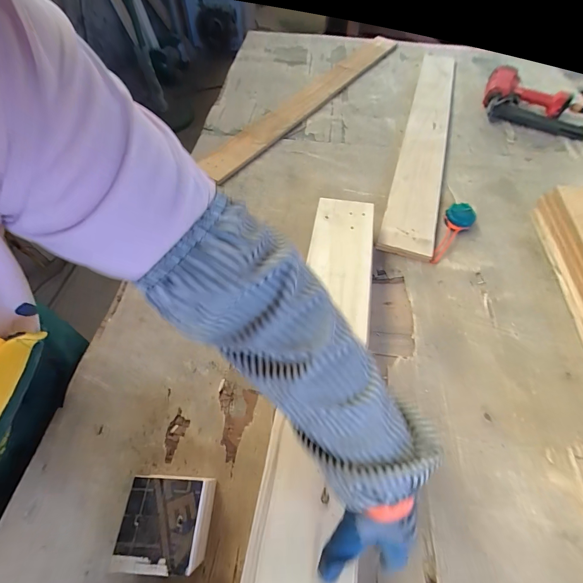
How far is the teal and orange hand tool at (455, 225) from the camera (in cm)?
66.7
